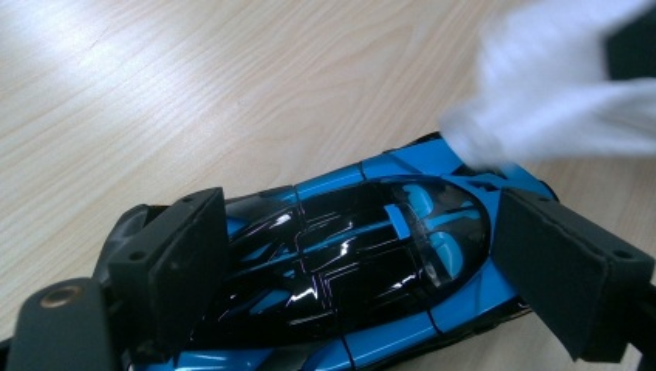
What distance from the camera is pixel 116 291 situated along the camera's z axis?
60 mm

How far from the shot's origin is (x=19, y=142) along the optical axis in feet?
0.57

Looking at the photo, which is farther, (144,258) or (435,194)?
(435,194)

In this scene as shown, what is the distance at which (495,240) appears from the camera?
9.0 cm

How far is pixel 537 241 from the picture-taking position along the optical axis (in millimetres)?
74

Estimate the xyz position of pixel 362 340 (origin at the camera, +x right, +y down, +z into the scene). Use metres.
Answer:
(0.008, 0.038, 0.081)

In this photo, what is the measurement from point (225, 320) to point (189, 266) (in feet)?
0.07

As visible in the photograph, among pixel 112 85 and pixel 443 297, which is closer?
pixel 443 297

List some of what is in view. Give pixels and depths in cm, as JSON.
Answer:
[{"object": "table", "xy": [192, 93], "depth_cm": 18.6}, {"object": "toy car", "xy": [348, 271], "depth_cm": 8.5}, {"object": "blurred white wipe", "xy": [557, 93], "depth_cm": 9.6}]

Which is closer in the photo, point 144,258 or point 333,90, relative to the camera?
point 144,258

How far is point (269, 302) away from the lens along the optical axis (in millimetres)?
83

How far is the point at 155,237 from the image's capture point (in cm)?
6.7

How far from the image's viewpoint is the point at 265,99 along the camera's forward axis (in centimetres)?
18.0

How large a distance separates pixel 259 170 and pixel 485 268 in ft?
0.34

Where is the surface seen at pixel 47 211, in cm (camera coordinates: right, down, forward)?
(-12.7, 1.1, 15.1)

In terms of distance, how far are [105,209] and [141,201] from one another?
0.02 m

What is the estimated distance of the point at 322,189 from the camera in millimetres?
103

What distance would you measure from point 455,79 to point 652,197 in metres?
0.10
